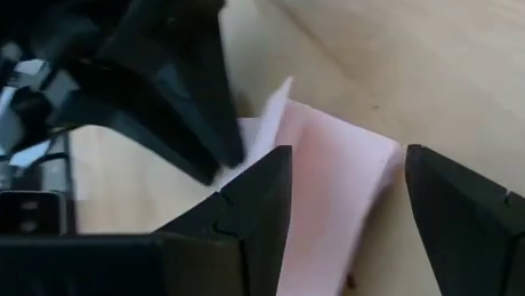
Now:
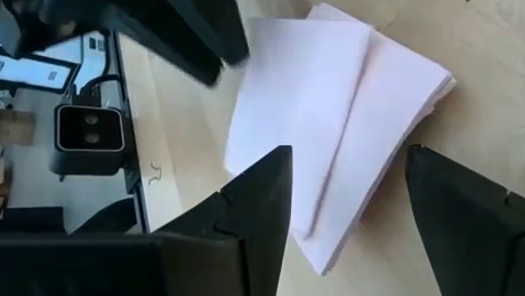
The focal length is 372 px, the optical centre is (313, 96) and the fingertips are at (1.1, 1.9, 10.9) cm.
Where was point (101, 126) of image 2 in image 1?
[39, 212]
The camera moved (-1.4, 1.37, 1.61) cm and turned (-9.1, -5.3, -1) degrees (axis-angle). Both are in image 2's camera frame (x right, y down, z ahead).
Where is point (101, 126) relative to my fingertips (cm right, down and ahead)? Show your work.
In image 1: (39, 212)
Lens distortion: small, but the point shifts too little to triangulate reliably
Estimated depth ≈ 28.3 cm
Right of the camera ≈ -16.4 cm
Down from the camera ≈ 2.3 cm
From the fingertips = (right, down, depth) - fingertips = (-16.4, 2.3, 28.3) - (1.1, 1.9, 10.9) = (-17.5, 0.4, 17.4) cm
Between the fingers? no
